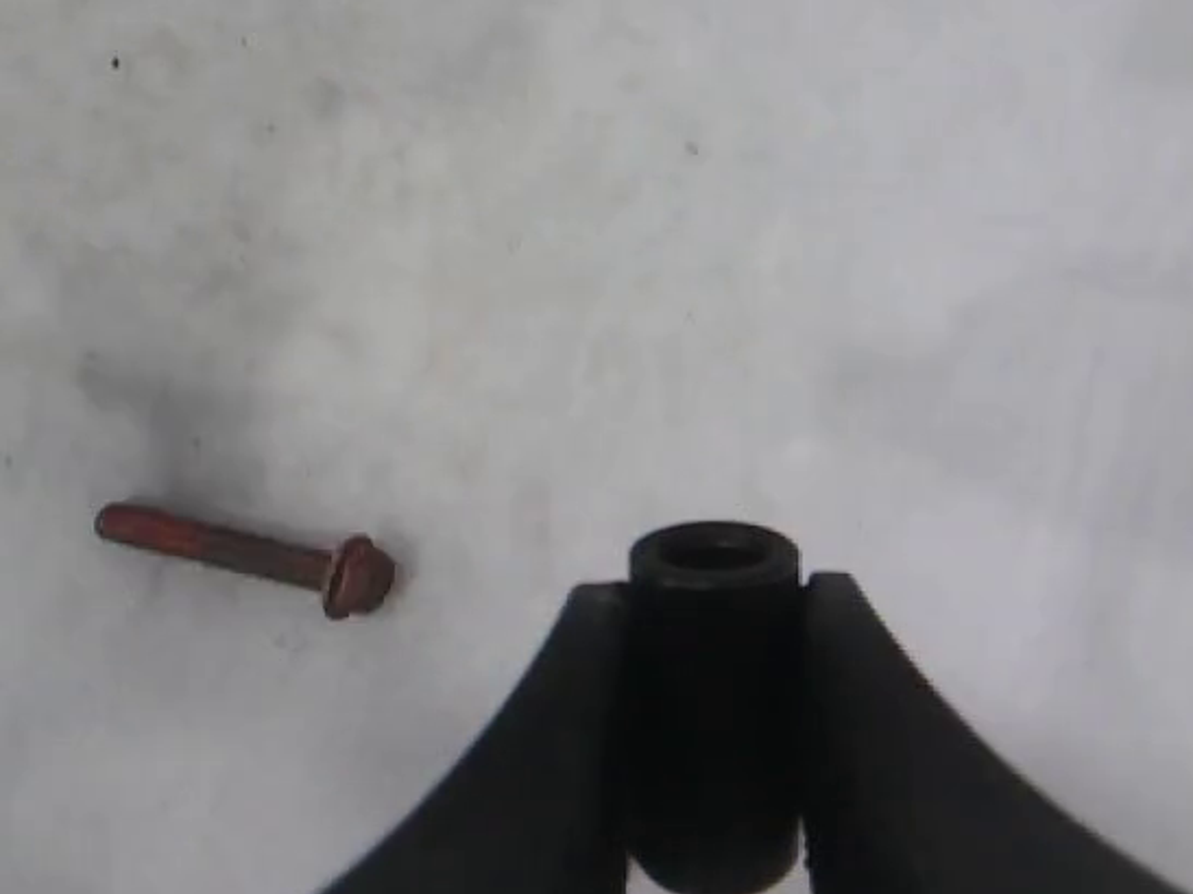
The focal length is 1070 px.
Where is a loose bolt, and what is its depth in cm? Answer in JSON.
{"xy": [243, 552], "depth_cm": 25.3}
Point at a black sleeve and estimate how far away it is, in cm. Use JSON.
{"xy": [716, 729], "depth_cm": 10.2}
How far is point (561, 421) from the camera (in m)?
0.253
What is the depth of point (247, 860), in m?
0.257
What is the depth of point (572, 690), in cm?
9.3
